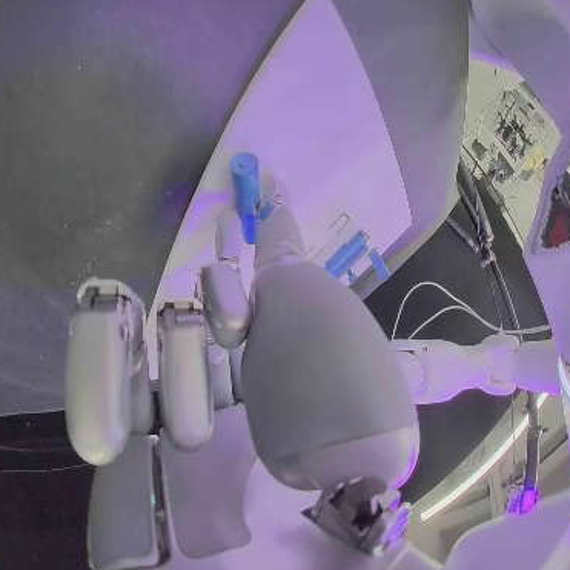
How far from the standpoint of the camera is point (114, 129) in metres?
0.056

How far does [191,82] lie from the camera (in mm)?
63

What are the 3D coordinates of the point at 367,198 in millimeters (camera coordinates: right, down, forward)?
(86, -70, 198)

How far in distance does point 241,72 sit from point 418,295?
31.28 inches

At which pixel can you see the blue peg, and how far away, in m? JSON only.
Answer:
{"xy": [248, 191], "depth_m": 0.103}

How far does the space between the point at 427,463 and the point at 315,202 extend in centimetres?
118.3

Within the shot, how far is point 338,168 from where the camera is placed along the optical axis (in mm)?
142

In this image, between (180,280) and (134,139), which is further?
(180,280)

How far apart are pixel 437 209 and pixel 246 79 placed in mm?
531

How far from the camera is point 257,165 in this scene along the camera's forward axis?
9.8 cm

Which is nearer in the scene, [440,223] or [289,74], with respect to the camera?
[289,74]

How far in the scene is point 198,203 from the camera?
105 mm

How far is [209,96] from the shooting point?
71mm

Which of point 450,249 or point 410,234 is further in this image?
point 450,249

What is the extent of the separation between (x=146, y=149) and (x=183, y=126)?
19 mm

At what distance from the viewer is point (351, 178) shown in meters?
0.158

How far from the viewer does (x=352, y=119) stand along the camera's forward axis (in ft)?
0.373

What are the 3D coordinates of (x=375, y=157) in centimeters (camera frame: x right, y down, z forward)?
(7.9, -8.6, 15.5)
